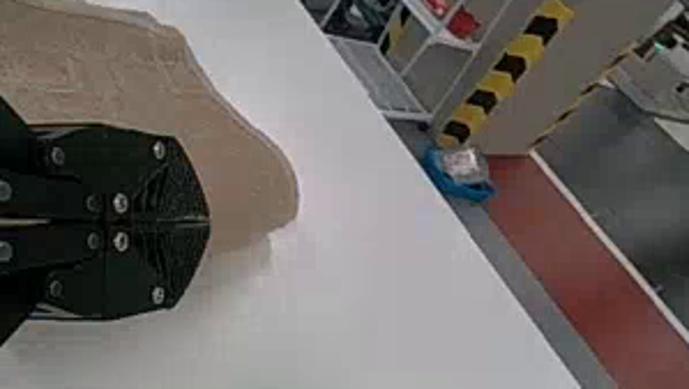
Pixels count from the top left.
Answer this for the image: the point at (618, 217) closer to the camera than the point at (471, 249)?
nope

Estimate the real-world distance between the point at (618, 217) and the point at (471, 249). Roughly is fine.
299 cm

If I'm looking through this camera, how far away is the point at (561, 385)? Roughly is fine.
37 cm

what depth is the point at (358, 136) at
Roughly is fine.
47 cm

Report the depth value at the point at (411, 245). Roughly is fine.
40 cm

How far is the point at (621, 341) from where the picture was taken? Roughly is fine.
201 cm

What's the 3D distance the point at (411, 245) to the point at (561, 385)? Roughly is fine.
16 cm

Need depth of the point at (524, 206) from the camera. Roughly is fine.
245 cm

